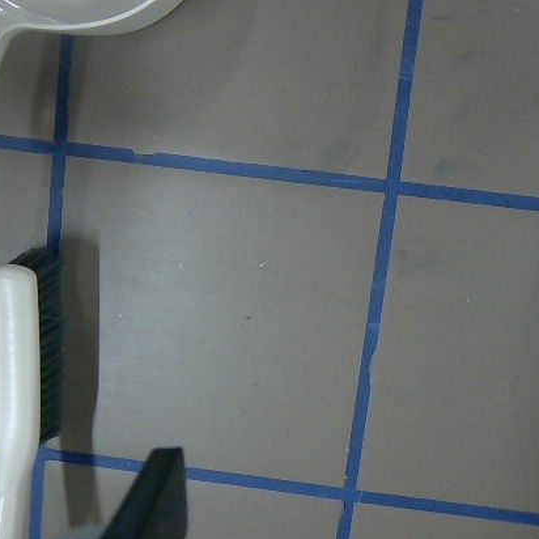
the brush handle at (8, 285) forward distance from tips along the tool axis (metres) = 0.24
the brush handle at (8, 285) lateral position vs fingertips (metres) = left by 0.22
